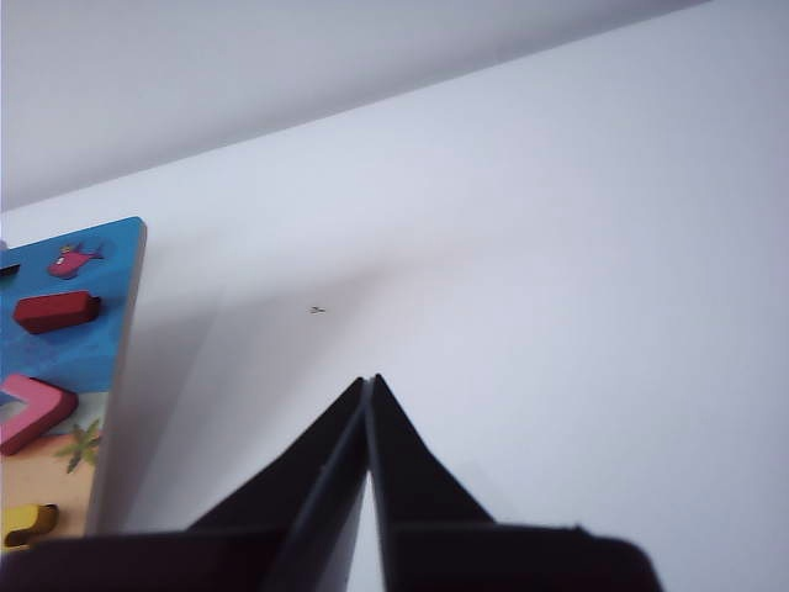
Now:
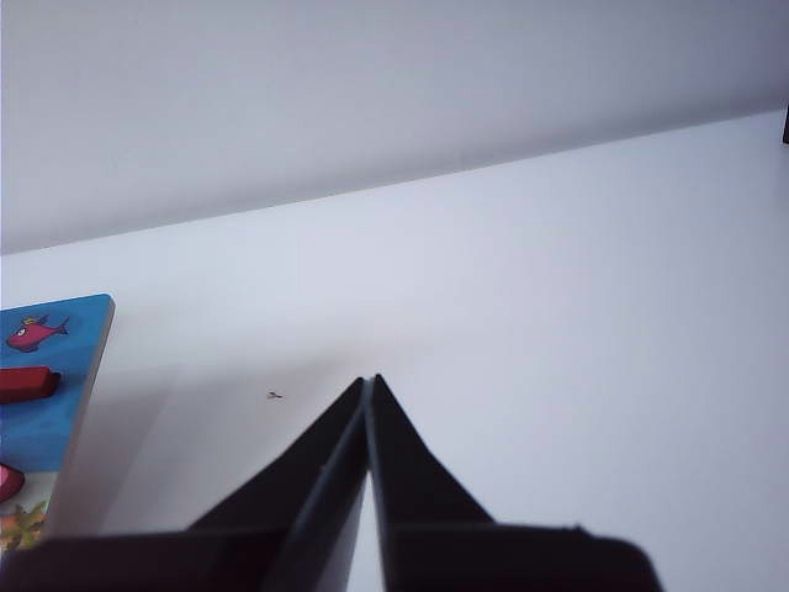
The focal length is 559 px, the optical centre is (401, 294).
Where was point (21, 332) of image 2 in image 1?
[60, 261]
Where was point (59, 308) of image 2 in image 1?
[92, 235]
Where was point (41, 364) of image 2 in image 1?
[81, 289]
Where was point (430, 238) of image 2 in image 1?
[469, 137]
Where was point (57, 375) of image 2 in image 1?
[97, 299]
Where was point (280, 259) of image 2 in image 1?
[313, 174]
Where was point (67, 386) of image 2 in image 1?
[108, 309]
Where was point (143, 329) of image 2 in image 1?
[184, 255]
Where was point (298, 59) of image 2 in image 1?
out of view
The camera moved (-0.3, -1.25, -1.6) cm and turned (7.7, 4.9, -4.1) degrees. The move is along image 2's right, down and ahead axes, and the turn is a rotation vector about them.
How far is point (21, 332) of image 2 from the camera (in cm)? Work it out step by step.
In image 1: (60, 261)
Lens distortion: small
With the camera's turn undone = (60, 261) rotated by (-7.7, -4.9, 4.1) degrees = (-8, 309)
Shift in x = -8 - 21 = -29 px
Pixels from centre = -8 - 401 = -409 px
Depth = (focal length * move right - pixels from centre * move ahead) / shift = (559 * (-0.3) - (-409) * (-1.6)) / (-29) = (-167.7 - 654.4) / (-29) = -822.1 / (-29) = 28.3 cm
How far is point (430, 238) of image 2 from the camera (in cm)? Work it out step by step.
In image 1: (469, 137)
Lens distortion: small
With the camera's turn undone = (469, 137) rotated by (-7.7, -4.9, 4.1) degrees = (428, 220)
Shift in y = 220 - 238 = -18 px
Pixels from centre = 220 - 294 = -74 px
Depth = (focal length * move down - pixels from centre * move ahead) / shift = (559 * (-1.25) - (-74) * (-1.6)) / (-18) = (-698.75 - 118.4) / (-18) = -817.15 / (-18) = 45.4 cm
